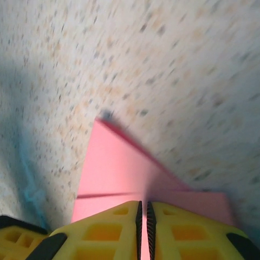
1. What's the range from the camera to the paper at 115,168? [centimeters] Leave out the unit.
10.3
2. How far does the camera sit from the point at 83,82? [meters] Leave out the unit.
0.111
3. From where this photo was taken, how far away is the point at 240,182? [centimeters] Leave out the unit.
6.5
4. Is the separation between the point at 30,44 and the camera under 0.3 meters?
Yes
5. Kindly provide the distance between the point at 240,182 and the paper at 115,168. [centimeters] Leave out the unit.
5.7
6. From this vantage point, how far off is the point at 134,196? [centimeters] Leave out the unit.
9.7
